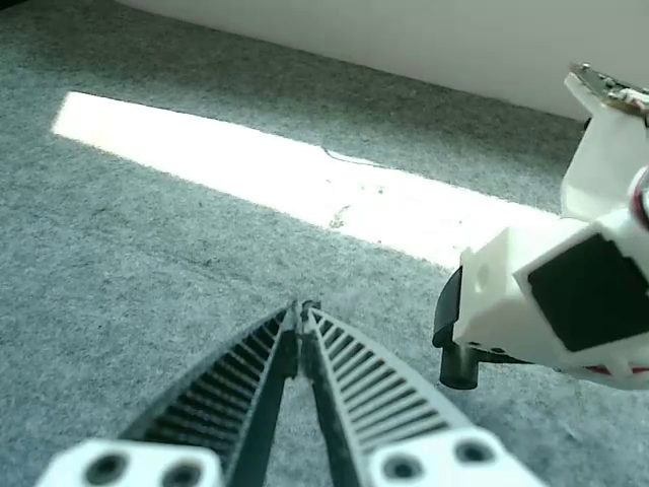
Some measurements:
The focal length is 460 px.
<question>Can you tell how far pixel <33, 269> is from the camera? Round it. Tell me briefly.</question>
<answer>Around 11 inches.</answer>
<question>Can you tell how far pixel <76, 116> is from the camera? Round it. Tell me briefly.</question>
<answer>Around 15 inches.</answer>
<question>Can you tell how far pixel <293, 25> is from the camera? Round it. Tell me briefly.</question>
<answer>Around 18 inches.</answer>
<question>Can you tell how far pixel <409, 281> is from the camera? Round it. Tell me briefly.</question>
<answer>Around 12 inches.</answer>
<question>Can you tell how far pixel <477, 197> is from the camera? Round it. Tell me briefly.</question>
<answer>Around 14 inches.</answer>
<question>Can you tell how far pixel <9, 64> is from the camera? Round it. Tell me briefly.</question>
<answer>Around 16 inches.</answer>
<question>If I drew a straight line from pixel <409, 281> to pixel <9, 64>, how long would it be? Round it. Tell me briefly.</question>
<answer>Somewhere around 16 inches.</answer>
